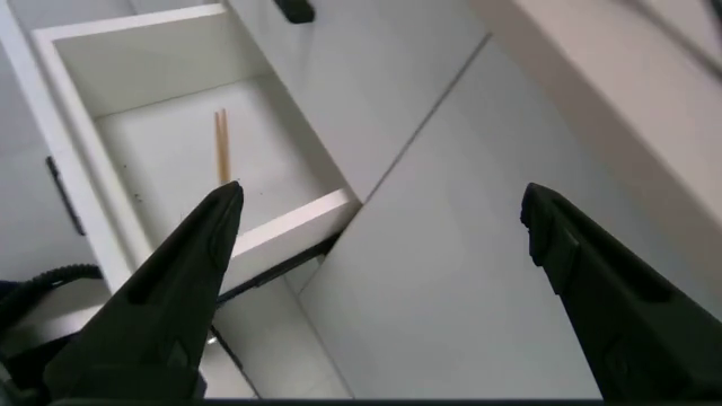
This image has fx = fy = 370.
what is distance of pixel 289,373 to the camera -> 30.1 in
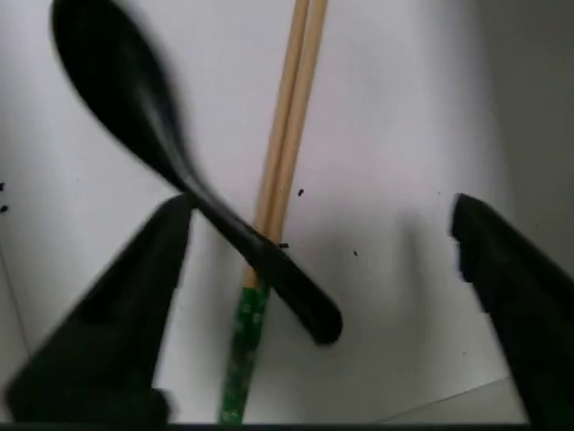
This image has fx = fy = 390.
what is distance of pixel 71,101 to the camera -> 6.8 in
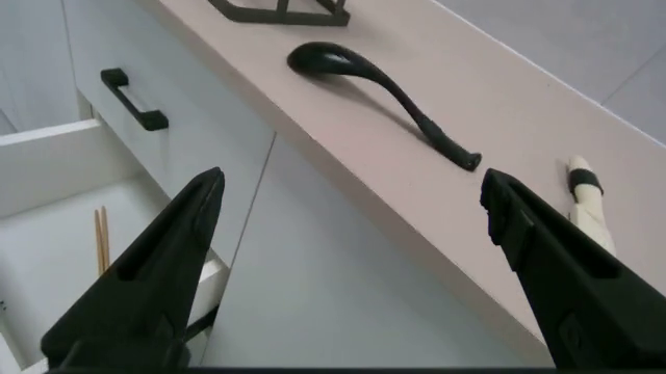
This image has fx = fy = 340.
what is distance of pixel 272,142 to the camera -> 10.0 in
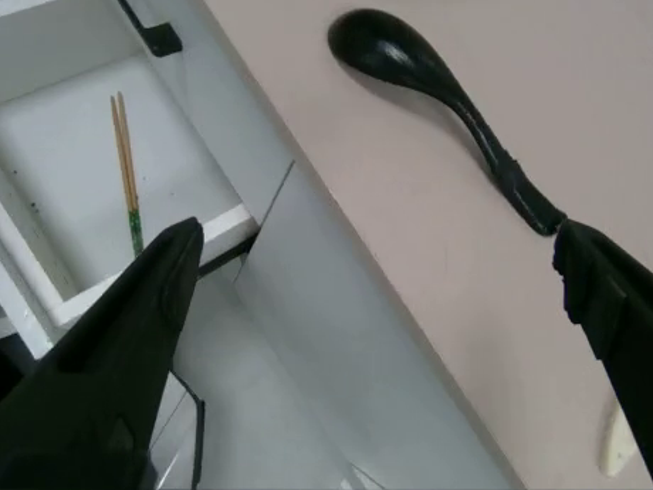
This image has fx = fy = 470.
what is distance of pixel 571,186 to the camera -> 10.7 in
